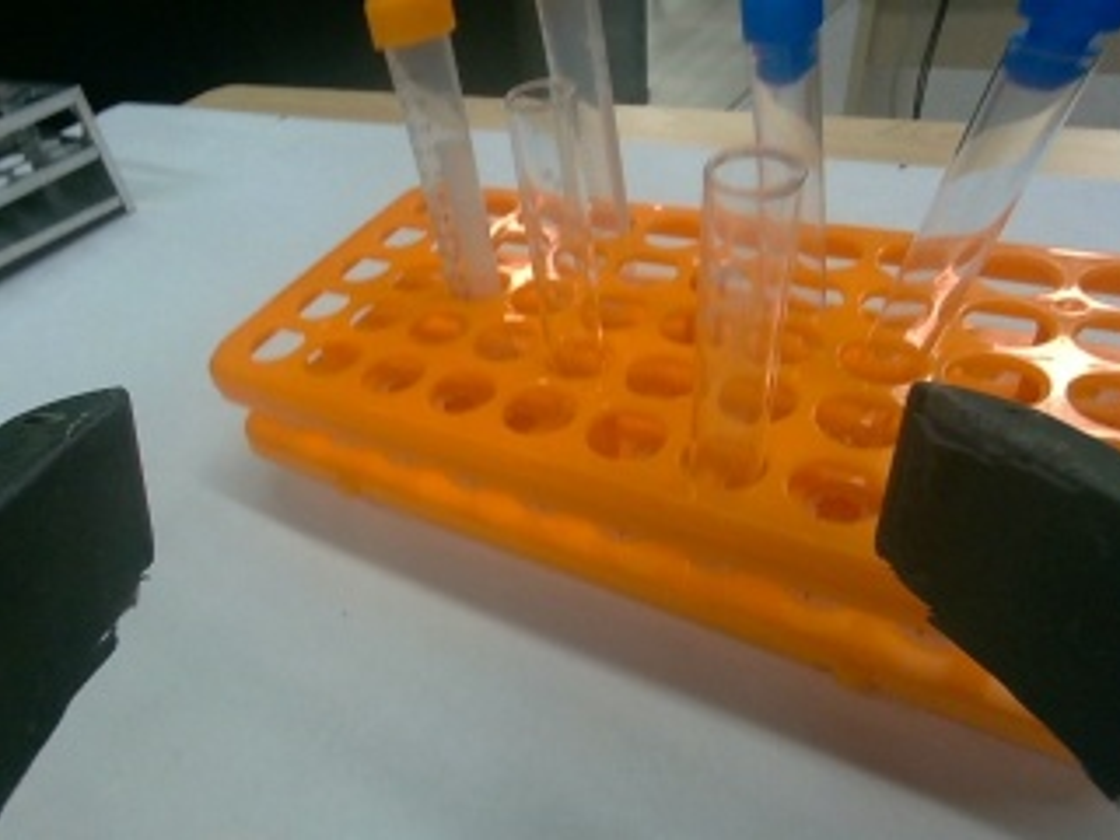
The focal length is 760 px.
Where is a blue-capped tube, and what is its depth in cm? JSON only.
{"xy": [1055, 50], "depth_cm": 12.8}
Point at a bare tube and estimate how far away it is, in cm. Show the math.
Position in the image: (547, 169)
Edges: (537, 81), (572, 376)
Apparent size = sqrt((572 - 537)^2 + (376 - 81)^2) = 297 px
Physical size: about 7.1 cm
Depth = focal length * physical size / apparent size = 760 * 7.1 / 297 = 18.2 cm
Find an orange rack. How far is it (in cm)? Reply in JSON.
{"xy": [411, 400], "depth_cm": 19.6}
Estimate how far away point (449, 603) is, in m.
0.206
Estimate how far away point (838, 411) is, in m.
0.169
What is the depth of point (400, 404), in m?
0.196
